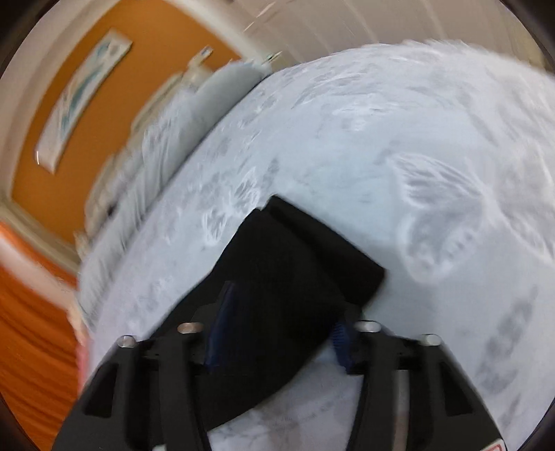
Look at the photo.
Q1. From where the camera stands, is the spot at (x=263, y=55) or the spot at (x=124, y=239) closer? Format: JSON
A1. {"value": "spot at (x=124, y=239)"}

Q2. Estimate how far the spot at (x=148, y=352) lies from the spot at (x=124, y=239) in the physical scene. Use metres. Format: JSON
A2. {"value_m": 1.009}

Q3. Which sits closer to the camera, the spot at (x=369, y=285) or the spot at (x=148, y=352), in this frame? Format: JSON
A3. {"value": "spot at (x=148, y=352)"}

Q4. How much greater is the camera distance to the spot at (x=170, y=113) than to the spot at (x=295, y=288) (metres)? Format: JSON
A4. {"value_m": 0.965}

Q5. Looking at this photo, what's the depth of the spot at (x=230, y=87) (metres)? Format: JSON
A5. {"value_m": 0.639}

